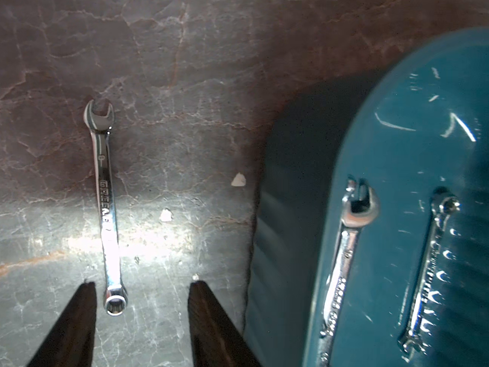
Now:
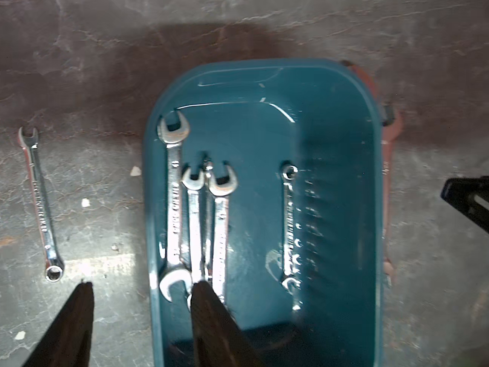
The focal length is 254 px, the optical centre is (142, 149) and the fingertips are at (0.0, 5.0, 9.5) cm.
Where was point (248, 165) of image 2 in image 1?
[393, 189]
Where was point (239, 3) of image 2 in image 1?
out of view
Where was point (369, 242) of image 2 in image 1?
out of view
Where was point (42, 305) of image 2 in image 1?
[94, 340]
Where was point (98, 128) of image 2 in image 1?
[197, 114]
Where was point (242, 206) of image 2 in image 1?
[375, 243]
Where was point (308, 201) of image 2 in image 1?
[466, 246]
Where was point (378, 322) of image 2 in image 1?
out of view
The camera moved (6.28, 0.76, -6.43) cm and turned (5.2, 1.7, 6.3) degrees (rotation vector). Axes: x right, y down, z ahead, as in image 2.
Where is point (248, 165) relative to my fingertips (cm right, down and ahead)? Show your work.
In image 1: (393, 189)
Lens distortion: small
Without the rotation = (393, 189) rotated by (-5.2, -1.7, -6.3) degrees = (386, 184)
Shift in x = 386 − 248 = 138 px
Pixels from centre = 386 − 142 = 244 px
Depth = (focal length × move right − pixels from centre × move ahead) / shift = (254 × 6.28 − 244 × (-6.43)) / 138 = (1595.12 − (-1568.92)) / 138 = 3164.04 / 138 = 22.9 cm
Right of the camera = (x − centre x) × depth / focal length = (248 − 142) × 22.9 / 254 = 9.6 cm
Down from the camera = (y − centre y) × depth / focal length = (165 − 149) × 22.9 / 254 = 1.4 cm
Offset = (right, down, depth) − fingertips = (9.6, 1.4, 22.9) − (0.0, 5.0, 9.5) = (9.6, -3.6, 13.4) cm
Would the fingertips close on that exact spot? no
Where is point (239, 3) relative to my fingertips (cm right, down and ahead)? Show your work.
In image 1: out of view, so can't triangulate
Estimated depth ≈ 22.5 cm
Right of the camera ≈ 8.6 cm
Down from the camera ≈ -12.1 cm
Offset = (right, down, depth) − fingertips = (8.6, -12.1, 22.5) − (0.0, 5.0, 9.5) = (8.6, -17.1, 13.0) cm
Would the fingertips close on that exact spot? no
